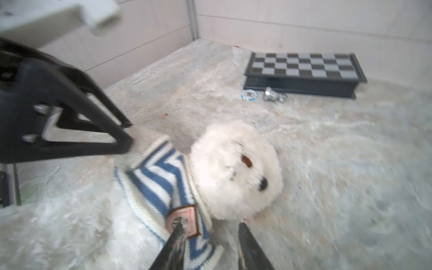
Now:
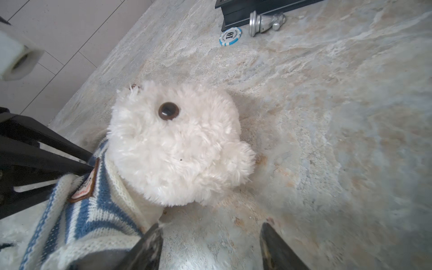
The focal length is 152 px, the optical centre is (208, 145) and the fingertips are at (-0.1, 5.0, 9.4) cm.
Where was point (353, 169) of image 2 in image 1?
[322, 195]
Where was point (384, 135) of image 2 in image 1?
[337, 180]
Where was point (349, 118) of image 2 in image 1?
[320, 167]
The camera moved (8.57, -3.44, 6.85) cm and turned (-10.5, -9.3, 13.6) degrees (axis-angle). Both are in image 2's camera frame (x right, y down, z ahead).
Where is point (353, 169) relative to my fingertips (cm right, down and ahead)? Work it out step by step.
Match in image 1: (322, 195)
Lens distortion: small, but non-square pixels can throw off triangulation
Depth by eye: about 13.0 cm
Right of the camera: about 12.5 cm
Down from the camera: about 1.9 cm
From the fingertips = (right, down, depth) - fingertips = (12.5, 1.9, 13.0) - (-0.1, 5.0, 9.4) = (12.6, -3.1, 3.6) cm
Between the fingers? no
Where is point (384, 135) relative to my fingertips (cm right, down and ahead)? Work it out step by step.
Match in image 1: (337, 180)
Lens distortion: small, but non-square pixels can throw off triangulation
Depth by eye: about 13.1 cm
Right of the camera = (x - centre x) * depth / focal length = (384 - 208) * 13.1 / 152 = 15.2 cm
Down from the camera = (y - centre y) * depth / focal length = (135 - 145) * 13.1 / 152 = -0.9 cm
From the fingertips = (right, down, depth) - fingertips = (15.2, -0.9, 13.1) - (-0.1, 5.0, 9.4) = (15.3, -5.9, 3.7) cm
Between the fingers? no
